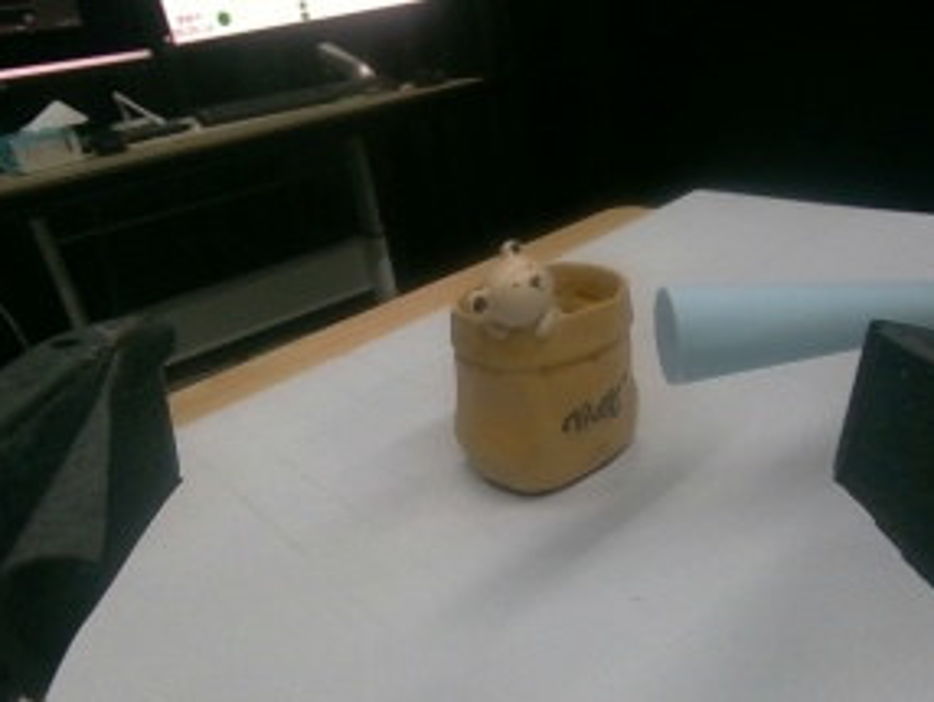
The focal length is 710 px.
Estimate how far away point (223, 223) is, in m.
1.67
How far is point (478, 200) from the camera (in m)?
2.22
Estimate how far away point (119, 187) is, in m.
1.01
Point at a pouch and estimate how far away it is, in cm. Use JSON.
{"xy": [540, 380], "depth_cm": 27.5}
